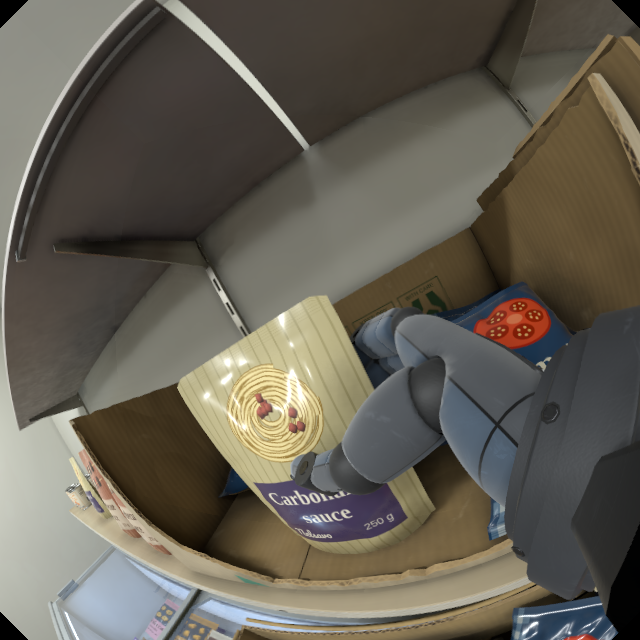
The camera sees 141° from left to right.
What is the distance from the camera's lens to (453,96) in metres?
0.280

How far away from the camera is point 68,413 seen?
88.9 centimetres

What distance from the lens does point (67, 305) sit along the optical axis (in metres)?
0.289

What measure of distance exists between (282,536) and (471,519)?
0.570ft

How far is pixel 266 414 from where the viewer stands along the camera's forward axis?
15.2 centimetres

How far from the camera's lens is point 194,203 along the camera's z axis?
32.4 centimetres

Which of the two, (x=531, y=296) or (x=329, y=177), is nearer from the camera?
(x=531, y=296)

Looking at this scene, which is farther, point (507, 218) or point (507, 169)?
point (507, 218)

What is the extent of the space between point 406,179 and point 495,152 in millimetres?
168

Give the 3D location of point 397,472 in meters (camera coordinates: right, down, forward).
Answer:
(0.024, 0.048, 0.070)

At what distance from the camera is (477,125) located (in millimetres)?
285

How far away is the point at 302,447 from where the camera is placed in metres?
0.142

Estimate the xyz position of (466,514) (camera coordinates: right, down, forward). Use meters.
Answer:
(0.100, 0.133, 0.124)

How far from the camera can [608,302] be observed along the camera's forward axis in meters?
0.104

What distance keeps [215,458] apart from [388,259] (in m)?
0.381

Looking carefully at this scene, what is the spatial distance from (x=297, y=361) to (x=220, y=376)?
0.205 feet

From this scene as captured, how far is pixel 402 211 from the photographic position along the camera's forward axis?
354 mm

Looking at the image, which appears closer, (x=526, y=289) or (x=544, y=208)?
(x=544, y=208)

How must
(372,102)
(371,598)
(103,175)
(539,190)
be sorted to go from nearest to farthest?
1. (371,598)
2. (539,190)
3. (103,175)
4. (372,102)

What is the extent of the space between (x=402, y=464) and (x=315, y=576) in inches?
6.55

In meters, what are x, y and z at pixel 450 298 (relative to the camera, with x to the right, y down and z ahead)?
(0.190, -0.031, 0.346)

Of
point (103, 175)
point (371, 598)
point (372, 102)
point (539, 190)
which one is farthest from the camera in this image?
point (372, 102)

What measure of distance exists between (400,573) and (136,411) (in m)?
0.292
